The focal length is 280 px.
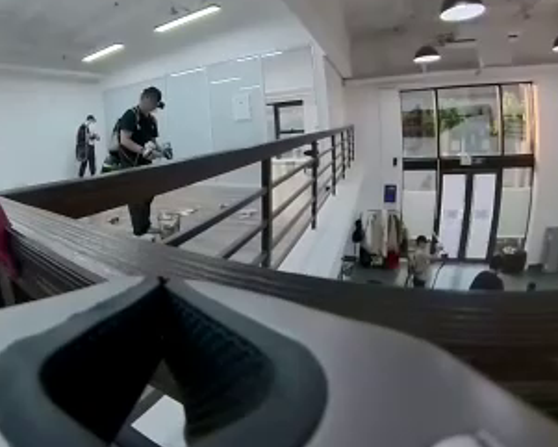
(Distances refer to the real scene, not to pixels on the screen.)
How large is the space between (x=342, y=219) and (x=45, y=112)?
601.2 cm

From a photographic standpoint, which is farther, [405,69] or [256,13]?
[405,69]

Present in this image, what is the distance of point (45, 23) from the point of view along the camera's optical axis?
3.091 m

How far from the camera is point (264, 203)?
4.836 ft

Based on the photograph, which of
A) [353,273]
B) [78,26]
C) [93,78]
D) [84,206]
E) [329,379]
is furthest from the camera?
[353,273]

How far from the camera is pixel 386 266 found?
749.7 cm

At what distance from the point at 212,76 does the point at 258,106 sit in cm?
104.9

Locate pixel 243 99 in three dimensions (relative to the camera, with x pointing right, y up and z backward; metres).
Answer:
(-0.505, 2.080, -4.483)

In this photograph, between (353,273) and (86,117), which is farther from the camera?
(353,273)

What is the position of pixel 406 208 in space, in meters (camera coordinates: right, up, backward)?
(3.210, 0.261, -7.437)

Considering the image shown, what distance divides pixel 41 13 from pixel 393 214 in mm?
8888

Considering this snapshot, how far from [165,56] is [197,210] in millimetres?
3594

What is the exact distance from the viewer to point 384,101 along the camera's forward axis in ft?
21.690

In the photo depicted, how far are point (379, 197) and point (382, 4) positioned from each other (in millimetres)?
4337

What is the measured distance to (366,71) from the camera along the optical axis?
6394 mm

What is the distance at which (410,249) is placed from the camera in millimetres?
7695

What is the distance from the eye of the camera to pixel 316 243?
2.456 meters

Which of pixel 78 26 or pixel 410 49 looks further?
pixel 410 49

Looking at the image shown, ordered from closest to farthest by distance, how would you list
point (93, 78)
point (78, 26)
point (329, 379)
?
point (329, 379) < point (78, 26) < point (93, 78)

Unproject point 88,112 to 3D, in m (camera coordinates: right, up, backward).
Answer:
(-4.397, 2.505, -5.154)

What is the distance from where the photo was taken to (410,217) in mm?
7492

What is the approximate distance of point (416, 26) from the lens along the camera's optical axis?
5596 millimetres

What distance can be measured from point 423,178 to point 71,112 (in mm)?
8641
